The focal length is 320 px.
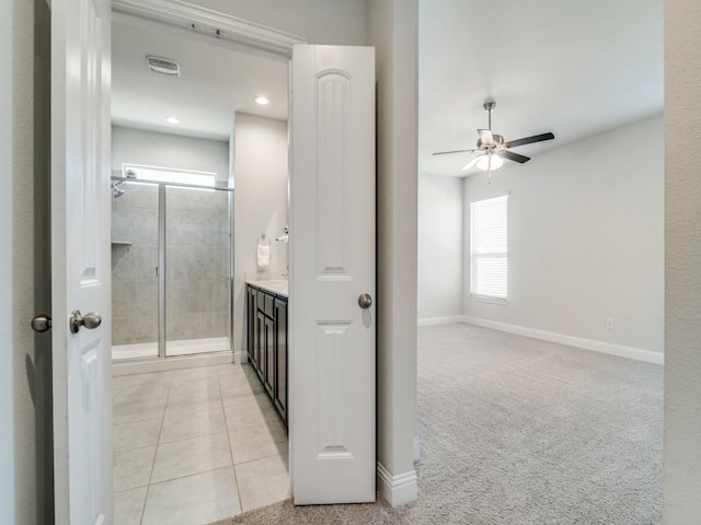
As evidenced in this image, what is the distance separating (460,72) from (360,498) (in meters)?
3.17

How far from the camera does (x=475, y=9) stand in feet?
6.93

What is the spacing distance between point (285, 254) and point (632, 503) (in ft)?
11.4

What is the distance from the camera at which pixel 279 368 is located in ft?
6.82

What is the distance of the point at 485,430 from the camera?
2.13m

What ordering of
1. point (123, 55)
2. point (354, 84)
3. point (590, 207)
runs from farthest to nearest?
1. point (590, 207)
2. point (123, 55)
3. point (354, 84)

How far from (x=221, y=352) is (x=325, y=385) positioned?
104 inches

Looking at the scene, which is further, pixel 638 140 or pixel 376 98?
pixel 638 140

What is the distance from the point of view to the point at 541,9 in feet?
6.91

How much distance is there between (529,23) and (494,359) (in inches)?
124

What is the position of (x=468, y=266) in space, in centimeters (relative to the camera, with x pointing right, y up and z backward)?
(218, -7, -602)

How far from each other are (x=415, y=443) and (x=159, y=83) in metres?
3.75

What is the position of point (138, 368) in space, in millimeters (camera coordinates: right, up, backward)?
(-2145, -1070, -3285)

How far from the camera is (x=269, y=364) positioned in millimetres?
2395

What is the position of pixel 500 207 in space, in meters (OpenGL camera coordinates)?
(2.49, 0.92, -5.40)

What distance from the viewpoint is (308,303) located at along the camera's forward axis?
1.45m

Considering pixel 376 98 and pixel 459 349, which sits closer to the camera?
pixel 376 98

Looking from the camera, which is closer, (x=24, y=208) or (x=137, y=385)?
(x=24, y=208)

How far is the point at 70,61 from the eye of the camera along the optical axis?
875 mm

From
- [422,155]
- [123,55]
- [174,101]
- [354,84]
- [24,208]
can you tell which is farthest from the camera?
[422,155]

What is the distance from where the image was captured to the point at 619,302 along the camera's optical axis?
12.8 ft

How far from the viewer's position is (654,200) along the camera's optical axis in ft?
11.8

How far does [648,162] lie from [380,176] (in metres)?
3.89
